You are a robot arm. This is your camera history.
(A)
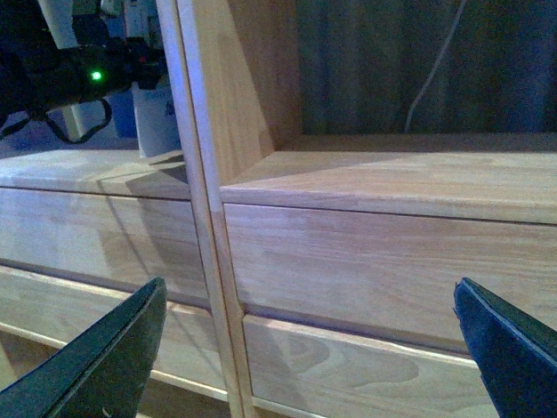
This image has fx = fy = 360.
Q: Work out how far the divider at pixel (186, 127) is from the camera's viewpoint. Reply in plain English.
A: It's about 36.1 centimetres away.
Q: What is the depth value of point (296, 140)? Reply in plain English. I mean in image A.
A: Maybe 60.6 centimetres.
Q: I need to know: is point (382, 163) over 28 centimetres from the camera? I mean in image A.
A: Yes
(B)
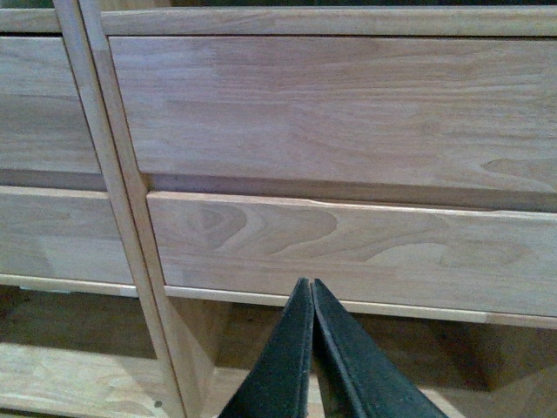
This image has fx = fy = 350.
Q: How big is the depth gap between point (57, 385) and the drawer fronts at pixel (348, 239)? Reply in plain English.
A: By about 32.5 centimetres.
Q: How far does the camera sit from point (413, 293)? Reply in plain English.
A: About 40.4 centimetres from the camera.
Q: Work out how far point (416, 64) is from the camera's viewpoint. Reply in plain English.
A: Estimated at 27.7 centimetres.
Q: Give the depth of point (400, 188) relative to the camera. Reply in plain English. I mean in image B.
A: Close to 34.6 centimetres.
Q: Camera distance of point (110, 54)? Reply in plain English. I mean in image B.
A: 30.3 centimetres from the camera.
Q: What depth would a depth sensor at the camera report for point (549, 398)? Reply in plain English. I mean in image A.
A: Close to 6.9 centimetres.
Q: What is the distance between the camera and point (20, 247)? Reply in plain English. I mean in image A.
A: Around 57.5 centimetres.
